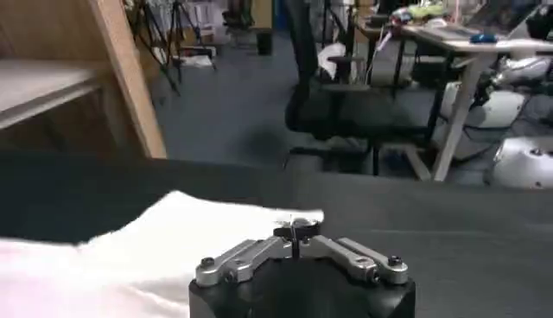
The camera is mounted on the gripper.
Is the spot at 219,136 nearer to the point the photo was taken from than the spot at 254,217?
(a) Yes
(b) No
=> b
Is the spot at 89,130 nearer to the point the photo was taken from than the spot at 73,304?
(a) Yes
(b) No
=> b
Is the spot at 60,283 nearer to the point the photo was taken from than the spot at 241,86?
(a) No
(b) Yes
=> b
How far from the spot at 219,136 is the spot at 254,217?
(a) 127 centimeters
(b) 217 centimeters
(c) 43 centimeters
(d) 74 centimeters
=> b
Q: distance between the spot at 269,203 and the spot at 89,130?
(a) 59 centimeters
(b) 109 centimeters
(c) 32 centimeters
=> b
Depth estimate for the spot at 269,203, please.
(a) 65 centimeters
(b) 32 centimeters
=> b
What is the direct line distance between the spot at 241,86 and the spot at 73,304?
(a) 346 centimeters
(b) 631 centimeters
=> a
